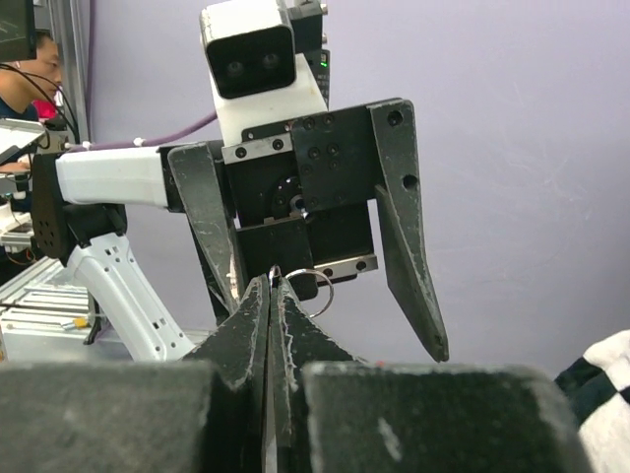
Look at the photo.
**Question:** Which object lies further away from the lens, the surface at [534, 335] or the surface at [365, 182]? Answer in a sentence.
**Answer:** It would be the surface at [534, 335].

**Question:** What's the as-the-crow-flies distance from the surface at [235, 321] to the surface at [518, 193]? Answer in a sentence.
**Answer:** My estimate is 28.4 in.

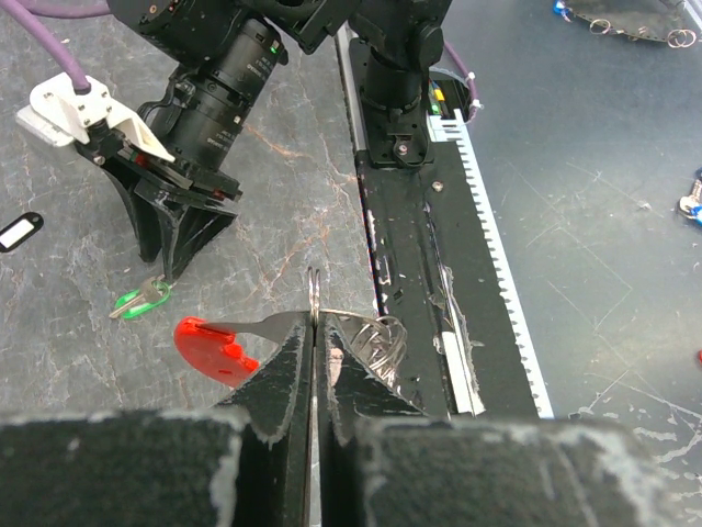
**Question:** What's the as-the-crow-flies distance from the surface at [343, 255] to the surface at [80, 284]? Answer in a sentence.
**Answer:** My estimate is 9.4 in.

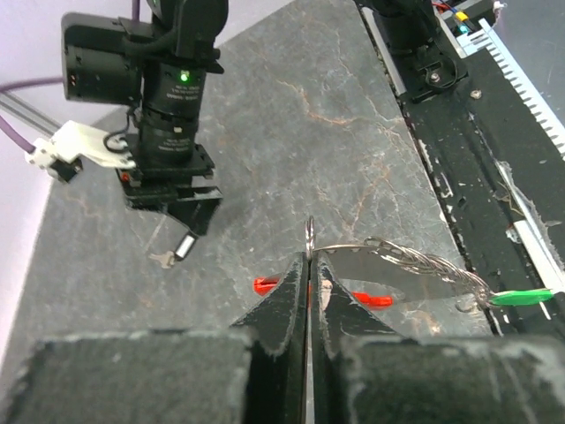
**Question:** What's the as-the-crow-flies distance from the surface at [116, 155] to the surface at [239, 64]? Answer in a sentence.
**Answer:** My estimate is 14.8 in.

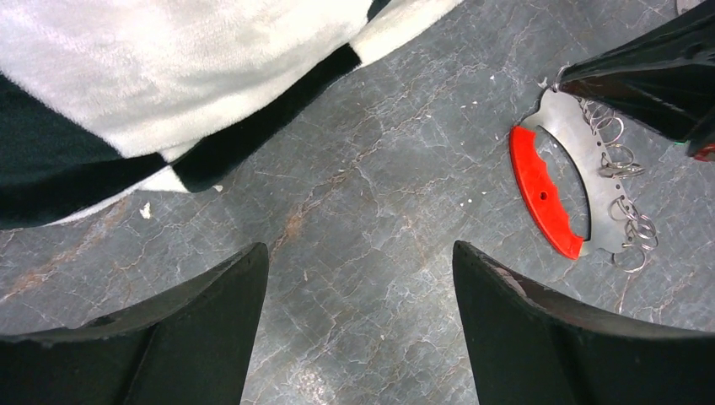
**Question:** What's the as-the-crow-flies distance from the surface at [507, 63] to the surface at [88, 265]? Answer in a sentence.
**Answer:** My estimate is 13.1 in.

